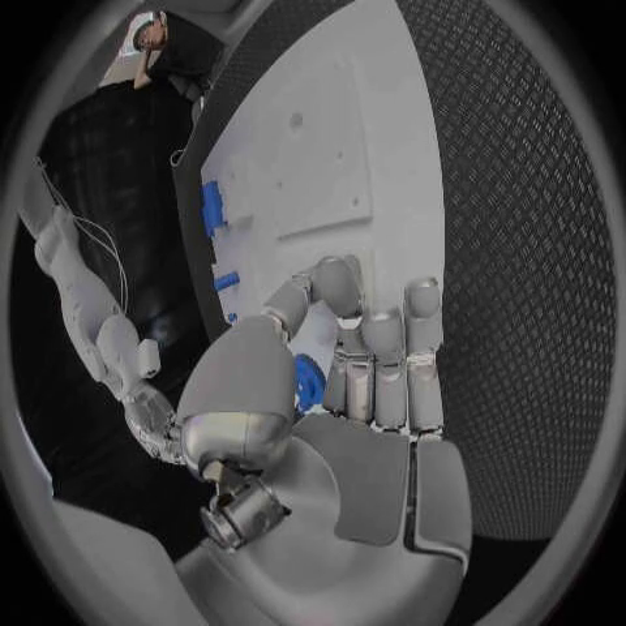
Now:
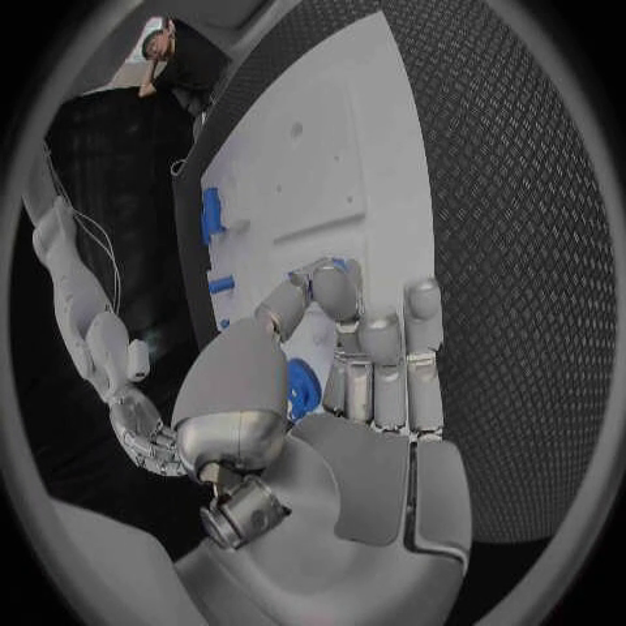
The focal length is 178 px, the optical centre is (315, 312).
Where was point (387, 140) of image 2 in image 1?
[396, 135]
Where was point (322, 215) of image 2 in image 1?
[327, 216]
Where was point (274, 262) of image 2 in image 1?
[278, 259]
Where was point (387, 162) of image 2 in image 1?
[396, 160]
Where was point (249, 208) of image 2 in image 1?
[251, 203]
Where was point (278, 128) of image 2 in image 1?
[277, 119]
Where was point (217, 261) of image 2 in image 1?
[221, 256]
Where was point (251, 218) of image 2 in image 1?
[253, 214]
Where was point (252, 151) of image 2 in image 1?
[251, 144]
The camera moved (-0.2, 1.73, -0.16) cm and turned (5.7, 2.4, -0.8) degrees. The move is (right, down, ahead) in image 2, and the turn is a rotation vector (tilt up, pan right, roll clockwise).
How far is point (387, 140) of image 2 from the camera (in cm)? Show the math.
Match in image 1: (396, 135)
Lens distortion: too large to triangulate
Estimated depth ≈ 10.2 cm
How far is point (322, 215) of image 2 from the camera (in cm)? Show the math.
Match in image 1: (327, 216)
Lens distortion: too large to triangulate
Estimated depth ≈ 14.2 cm
